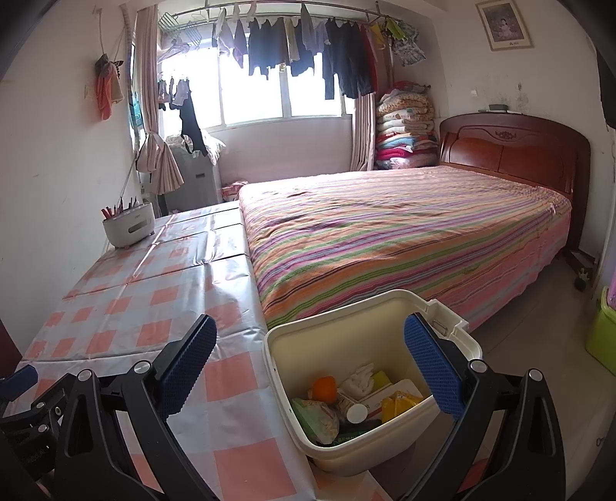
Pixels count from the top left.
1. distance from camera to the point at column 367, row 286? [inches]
15.0 inches.
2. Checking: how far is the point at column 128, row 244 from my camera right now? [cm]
63.5 centimetres.
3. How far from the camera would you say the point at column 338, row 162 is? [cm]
289.0 centimetres.
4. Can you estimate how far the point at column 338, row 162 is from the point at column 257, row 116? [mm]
1181 millimetres.
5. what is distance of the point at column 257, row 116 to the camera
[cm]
241.5 centimetres.
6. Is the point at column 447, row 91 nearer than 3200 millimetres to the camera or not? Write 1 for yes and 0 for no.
1
